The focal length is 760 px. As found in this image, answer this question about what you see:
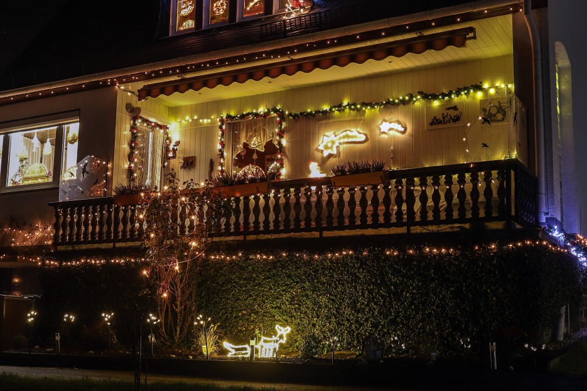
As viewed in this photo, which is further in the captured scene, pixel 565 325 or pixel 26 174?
pixel 26 174

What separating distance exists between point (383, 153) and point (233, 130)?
367 cm

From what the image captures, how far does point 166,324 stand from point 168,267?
1.07 meters

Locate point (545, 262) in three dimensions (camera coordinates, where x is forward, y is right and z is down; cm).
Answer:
(1087, 357, 94)

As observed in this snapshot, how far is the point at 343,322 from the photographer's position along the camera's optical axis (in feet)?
38.9

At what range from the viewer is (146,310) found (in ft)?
26.7

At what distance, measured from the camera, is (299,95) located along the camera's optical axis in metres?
16.2

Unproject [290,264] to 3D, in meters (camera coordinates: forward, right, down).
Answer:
(12.56, -0.05, 1.15)

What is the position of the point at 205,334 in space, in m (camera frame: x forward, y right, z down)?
(12.65, -1.48, 2.35)

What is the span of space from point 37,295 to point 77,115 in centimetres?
417

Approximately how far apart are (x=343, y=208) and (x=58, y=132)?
8.45m

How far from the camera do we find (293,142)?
52.9 ft

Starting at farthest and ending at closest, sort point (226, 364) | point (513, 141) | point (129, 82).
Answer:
point (129, 82) > point (513, 141) > point (226, 364)

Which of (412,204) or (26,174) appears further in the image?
(26,174)

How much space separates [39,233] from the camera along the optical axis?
16.9m

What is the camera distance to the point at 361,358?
36.9 ft

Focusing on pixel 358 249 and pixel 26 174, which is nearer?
pixel 358 249

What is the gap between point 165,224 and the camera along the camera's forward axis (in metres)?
13.5

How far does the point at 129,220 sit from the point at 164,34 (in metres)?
4.79

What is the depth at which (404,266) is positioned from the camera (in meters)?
11.5

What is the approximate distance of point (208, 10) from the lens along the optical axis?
55.1ft

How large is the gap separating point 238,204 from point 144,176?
4016 mm

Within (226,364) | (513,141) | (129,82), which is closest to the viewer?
(226,364)
